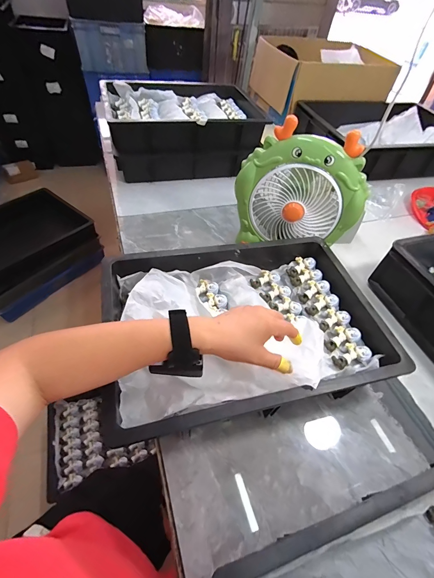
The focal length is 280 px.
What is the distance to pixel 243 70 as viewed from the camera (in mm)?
1140

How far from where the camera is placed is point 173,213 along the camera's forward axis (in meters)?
0.74

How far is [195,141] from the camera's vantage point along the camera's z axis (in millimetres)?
758

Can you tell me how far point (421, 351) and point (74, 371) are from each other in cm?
61.0

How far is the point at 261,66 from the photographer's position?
120.9 centimetres

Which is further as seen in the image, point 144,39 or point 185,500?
point 144,39

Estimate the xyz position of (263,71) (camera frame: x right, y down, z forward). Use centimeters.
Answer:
(20.2, -94.8, 121.7)

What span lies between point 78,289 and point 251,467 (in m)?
1.64

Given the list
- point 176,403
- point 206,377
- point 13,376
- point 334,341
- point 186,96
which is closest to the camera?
point 13,376

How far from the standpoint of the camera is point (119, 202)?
819mm

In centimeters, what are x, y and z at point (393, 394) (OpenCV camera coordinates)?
(30.7, 18.5, 48.7)

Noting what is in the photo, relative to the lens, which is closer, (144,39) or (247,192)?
(247,192)

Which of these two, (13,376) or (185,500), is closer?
(13,376)

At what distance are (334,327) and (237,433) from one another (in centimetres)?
25.3

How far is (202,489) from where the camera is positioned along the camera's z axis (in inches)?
14.60

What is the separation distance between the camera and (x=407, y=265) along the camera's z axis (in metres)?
0.55

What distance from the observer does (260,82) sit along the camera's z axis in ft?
4.09

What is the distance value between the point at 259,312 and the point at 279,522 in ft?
0.89

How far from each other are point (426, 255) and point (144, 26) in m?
2.20

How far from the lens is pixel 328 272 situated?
0.57 meters

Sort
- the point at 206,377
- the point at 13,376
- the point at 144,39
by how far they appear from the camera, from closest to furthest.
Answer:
the point at 13,376 → the point at 206,377 → the point at 144,39

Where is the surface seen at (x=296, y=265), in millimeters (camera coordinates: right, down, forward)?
(169, -49, 595)

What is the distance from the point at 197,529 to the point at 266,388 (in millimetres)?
190
